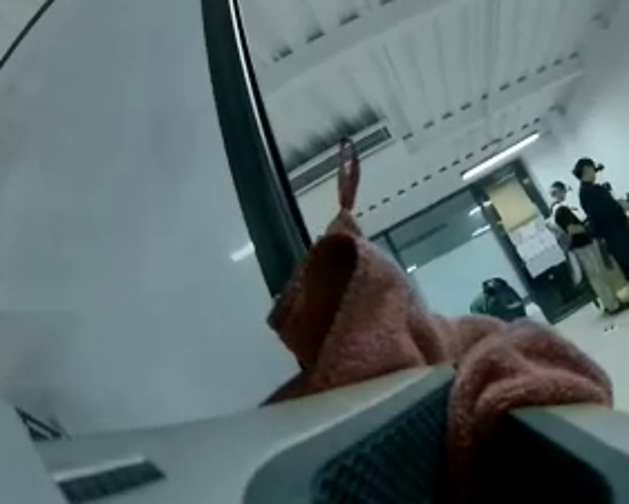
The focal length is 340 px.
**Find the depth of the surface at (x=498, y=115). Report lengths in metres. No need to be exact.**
3.0 metres

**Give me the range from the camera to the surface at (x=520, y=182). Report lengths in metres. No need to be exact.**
4.0 metres

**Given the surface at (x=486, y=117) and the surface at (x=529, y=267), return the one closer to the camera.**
the surface at (x=486, y=117)

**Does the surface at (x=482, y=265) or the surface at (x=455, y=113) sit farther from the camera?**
the surface at (x=482, y=265)

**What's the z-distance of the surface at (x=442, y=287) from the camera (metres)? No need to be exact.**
4.6 metres

